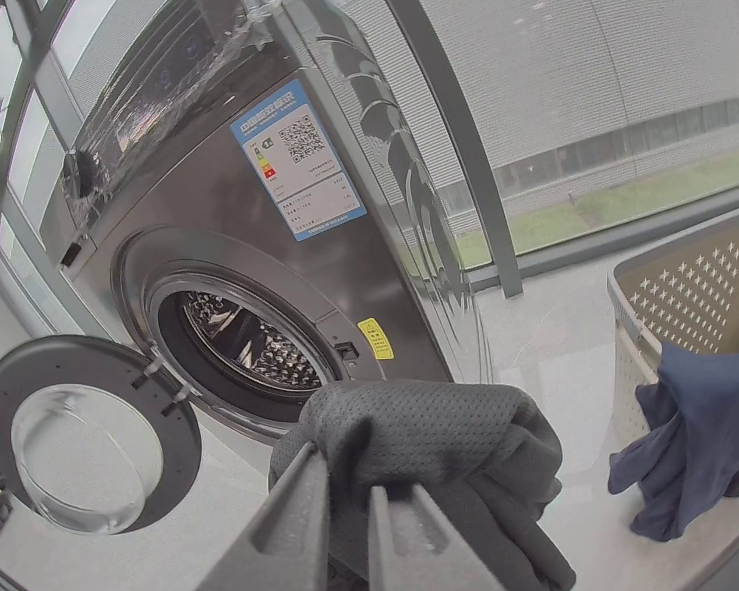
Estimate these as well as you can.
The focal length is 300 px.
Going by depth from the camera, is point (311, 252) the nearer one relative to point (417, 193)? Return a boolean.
True
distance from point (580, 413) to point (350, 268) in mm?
~636 mm.
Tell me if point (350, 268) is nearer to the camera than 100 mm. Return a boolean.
False
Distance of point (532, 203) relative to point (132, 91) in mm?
~1066 mm.
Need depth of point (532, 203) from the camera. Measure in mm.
~927 mm.
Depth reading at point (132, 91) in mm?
~183 mm.
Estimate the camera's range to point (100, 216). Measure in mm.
~281 mm.
